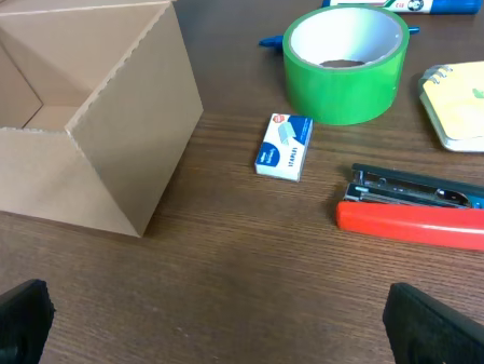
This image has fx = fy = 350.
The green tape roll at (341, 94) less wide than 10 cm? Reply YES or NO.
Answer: YES
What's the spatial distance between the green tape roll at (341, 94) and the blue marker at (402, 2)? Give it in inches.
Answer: 6.3 in
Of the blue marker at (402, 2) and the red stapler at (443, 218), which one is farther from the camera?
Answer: the blue marker
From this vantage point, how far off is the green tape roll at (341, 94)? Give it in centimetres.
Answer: 25.1 cm
